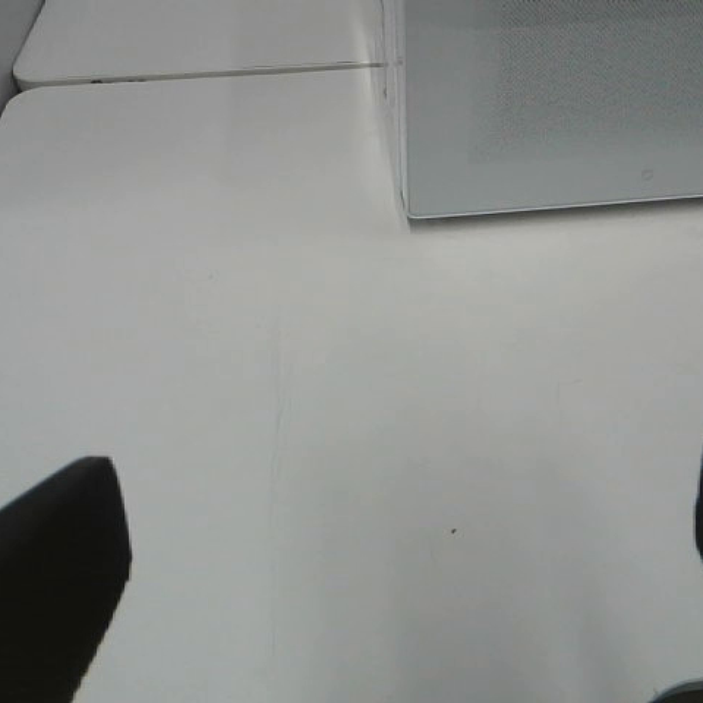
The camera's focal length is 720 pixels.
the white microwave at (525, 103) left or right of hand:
right
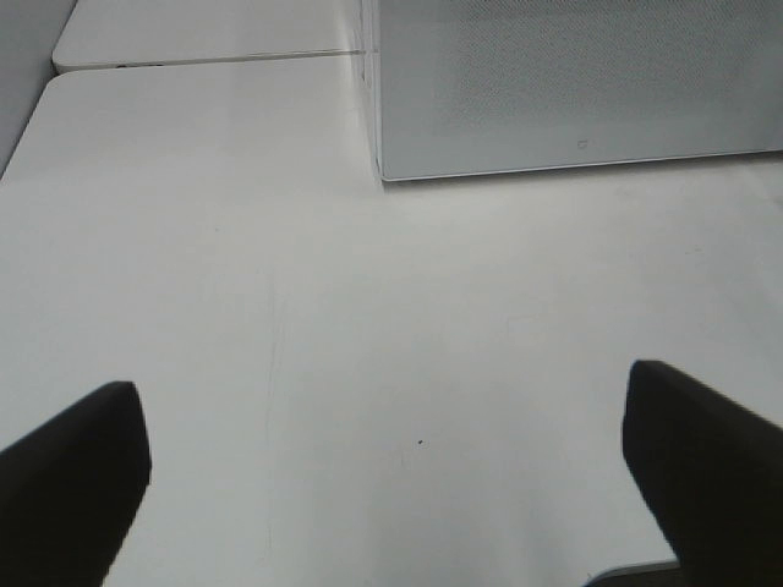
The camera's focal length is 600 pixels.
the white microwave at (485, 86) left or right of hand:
right
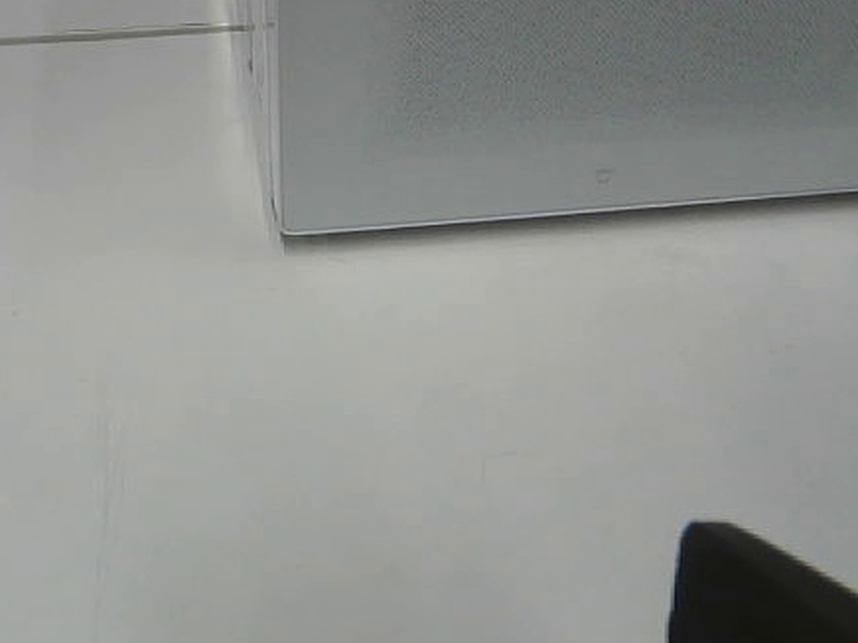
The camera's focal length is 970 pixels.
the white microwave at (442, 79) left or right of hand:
right
